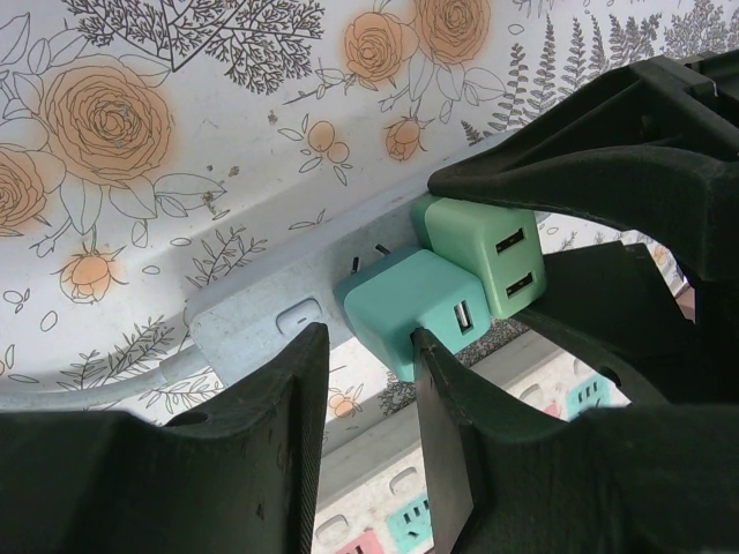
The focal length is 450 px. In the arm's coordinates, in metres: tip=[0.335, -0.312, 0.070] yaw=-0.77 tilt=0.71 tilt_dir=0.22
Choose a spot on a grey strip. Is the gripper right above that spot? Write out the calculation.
Grey strip: pixel (260, 317)
Going straight down, the gripper lands at: (365, 332)
Offset right in the picture ≈ -0.028 m
Offset up in the picture ≈ -0.002 m
Picture right, in the arm's axes = (cos(yaw), sin(yaw)) = (cos(-0.77), sin(-0.77)) = (0.718, -0.696)
Picture up, in the arm's axes = (-sin(yaw), cos(yaw)) = (0.696, 0.718)
Move = offset right · picture right + offset up · picture up = -0.028 · (0.718, -0.696) + (-0.002) · (0.696, 0.718) = (-0.021, 0.018) m
Goal = tip + move = (0.335, -0.312) + (-0.021, 0.018) = (0.314, -0.294) m
Distance to move = √((-0.021)² + 0.018²) = 0.028 m
Lined up (within 0.02 m)? 0.028 ≥ 0.02, so no
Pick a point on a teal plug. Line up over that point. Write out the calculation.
Teal plug: pixel (404, 302)
Going straight down, the gripper lands at: (365, 332)
Offset right in the picture ≈ 0.014 m
Offset up in the picture ≈ 0.009 m
Picture right, in the arm's axes = (cos(yaw), sin(yaw)) = (cos(-0.77), sin(-0.77)) = (0.718, -0.696)
Picture up, in the arm's axes = (-sin(yaw), cos(yaw)) = (0.696, 0.718)
Move = offset right · picture right + offset up · picture up = 0.014 · (0.718, -0.696) + 0.009 · (0.696, 0.718) = (0.016, -0.003) m
Goal = tip + move = (0.335, -0.312) + (0.016, -0.003) = (0.351, -0.315) m
Distance to move = √(0.016² + (-0.003)²) = 0.016 m
Lined up before the move (within 0.02 m)? 0.016 < 0.02, so yes
